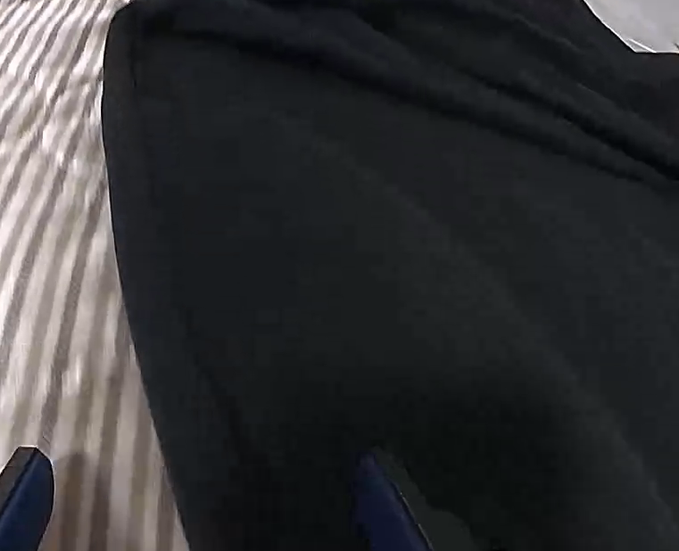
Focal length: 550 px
| the spot at column 337, row 173 z distance from camera (millimetres) | 206 |
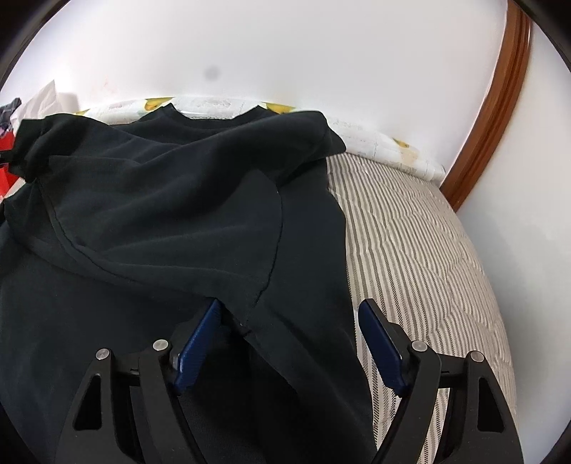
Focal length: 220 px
| the spot at column 365, row 182 z distance from camera (millimetres) | 306 |
